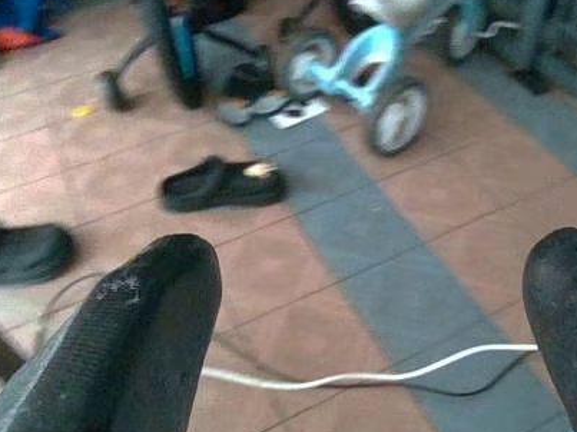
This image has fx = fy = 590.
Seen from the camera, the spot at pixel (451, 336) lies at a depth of 0.93m.
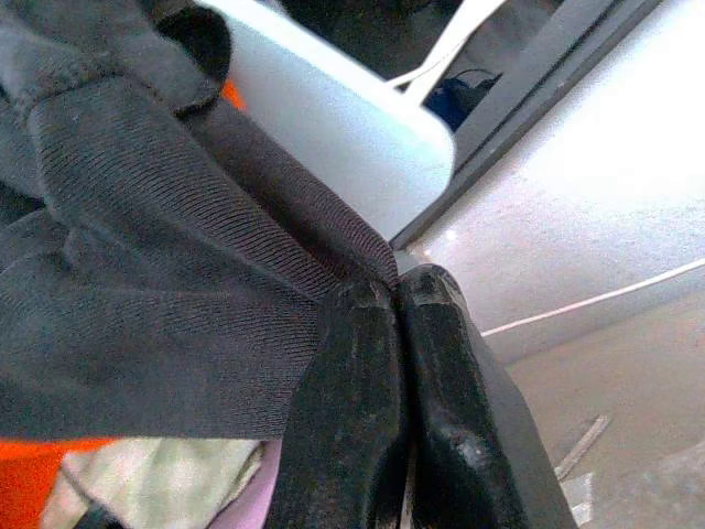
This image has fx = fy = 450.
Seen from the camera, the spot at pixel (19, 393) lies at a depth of 0.12m.
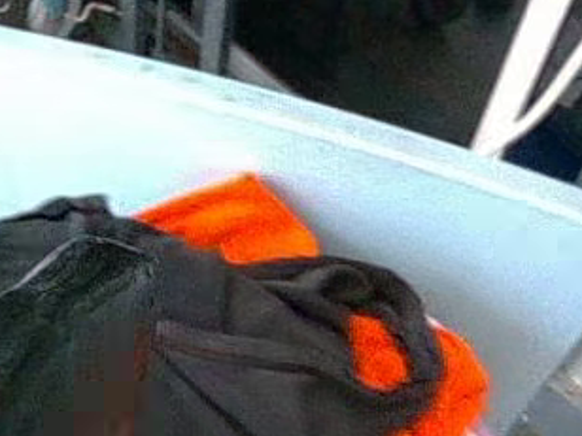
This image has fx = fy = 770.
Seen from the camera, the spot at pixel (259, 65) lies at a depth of 1.28m.
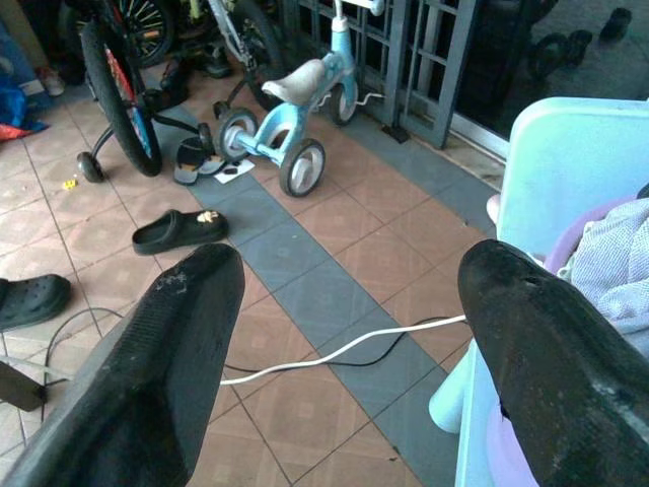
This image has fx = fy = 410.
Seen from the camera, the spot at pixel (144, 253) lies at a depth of 1.09m.
